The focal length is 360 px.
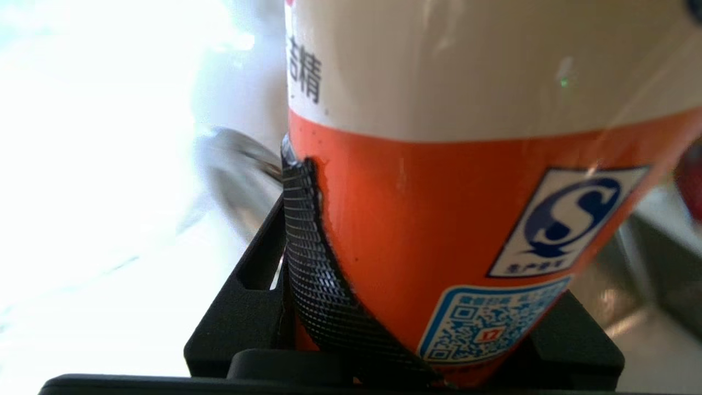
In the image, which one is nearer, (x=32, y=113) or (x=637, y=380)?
(x=32, y=113)

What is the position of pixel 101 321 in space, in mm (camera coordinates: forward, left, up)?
(469, 334, -159)

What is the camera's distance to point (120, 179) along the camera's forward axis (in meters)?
0.378

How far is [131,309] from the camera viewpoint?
1.537 feet

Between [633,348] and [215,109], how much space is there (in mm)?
597

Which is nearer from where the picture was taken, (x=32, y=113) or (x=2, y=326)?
(x=32, y=113)

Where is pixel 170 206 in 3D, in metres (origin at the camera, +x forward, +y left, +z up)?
(0.403, 0.206, -0.005)

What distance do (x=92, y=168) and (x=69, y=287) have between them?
175 millimetres

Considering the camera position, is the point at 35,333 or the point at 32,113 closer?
the point at 32,113

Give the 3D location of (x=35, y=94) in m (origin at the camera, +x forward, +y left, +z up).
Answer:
(0.330, 0.297, 0.100)

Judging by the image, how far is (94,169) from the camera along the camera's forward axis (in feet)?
1.209

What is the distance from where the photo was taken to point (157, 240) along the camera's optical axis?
1.385 feet

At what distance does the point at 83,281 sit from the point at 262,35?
369mm

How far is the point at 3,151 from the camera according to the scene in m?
0.345

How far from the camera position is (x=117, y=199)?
1.275 feet

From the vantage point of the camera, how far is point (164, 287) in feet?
1.505

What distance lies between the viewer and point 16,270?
1.352 ft

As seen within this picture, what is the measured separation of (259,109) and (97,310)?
13.76 inches

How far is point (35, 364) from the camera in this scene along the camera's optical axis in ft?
1.600

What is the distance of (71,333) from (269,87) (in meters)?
0.430

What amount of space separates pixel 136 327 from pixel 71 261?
4.99 inches
